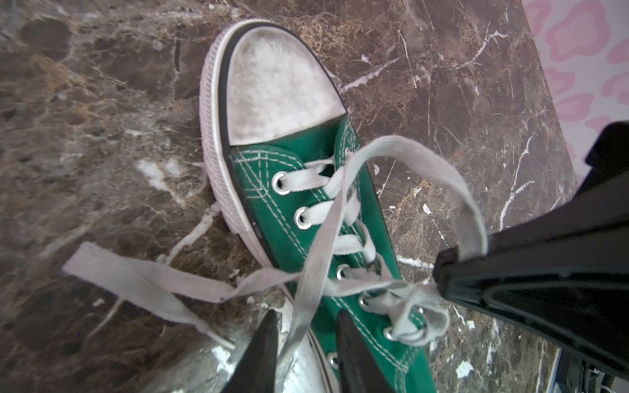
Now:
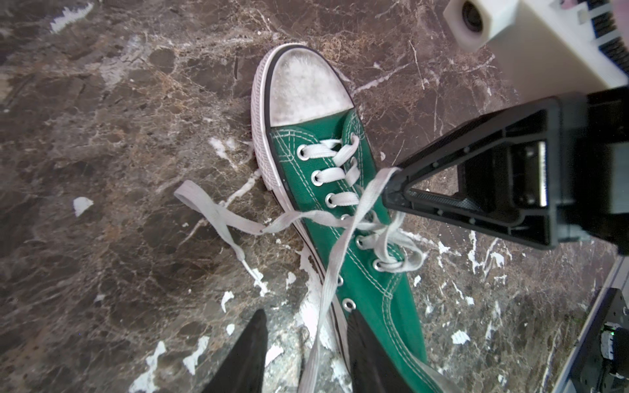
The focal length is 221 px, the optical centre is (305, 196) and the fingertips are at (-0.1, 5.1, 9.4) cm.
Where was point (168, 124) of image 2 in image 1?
[61, 143]
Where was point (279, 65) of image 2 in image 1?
[240, 50]
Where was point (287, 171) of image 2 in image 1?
[259, 211]
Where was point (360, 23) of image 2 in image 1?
[344, 5]
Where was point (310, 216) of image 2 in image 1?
[296, 279]
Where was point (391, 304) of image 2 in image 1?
[406, 378]
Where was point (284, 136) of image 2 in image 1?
[251, 160]
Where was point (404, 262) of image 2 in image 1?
[426, 329]
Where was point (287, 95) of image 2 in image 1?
[254, 97]
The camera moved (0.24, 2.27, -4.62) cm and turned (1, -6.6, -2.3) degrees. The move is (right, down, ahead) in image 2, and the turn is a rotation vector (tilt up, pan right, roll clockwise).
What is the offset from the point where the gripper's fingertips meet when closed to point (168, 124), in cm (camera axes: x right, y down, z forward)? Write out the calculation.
In image 1: (61, 143)
Lens distortion: small
Without the rotation = (61, 143) rotated by (-1, 6.6, 2.3) degrees = (114, 144)
Shift in x = 114 − 168 = -54 px
Pixels from centre = 114 − 305 = -191 px
Depth = (focal length × move right − pixels from centre × move ahead) / shift = (221 × 0.24 − (-191) × (-4.62)) / (-54) = (53.04 − 882.42) / (-54) = -829.38 / (-54) = 15.4 cm
Right of the camera ≈ -9.6 cm
Down from the camera ≈ -4.7 cm
From the fingertips = (right, down, depth) − fingertips = (-9.6, -4.7, 15.4) − (-0.1, 5.1, 9.4) = (-9.5, -9.8, 6.0) cm
If I closed now, would that point be between the fingertips? no
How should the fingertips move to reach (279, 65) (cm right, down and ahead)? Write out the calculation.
In image 1: (240, 50)
Lens distortion: small
Without the rotation = (240, 50) rotated by (-1, 6.6, 2.3) degrees = (273, 57)
Shift in y = 57 − 65 = -8 px, too small to triangulate
Depth ≈ 14.3 cm
Right of the camera ≈ -1.7 cm
Down from the camera ≈ -8.0 cm
From the fingertips = (right, down, depth) − fingertips = (-1.7, -8.0, 14.3) − (-0.1, 5.1, 9.4) = (-1.6, -13.1, 4.9) cm
If I closed now, would that point be between the fingertips? no
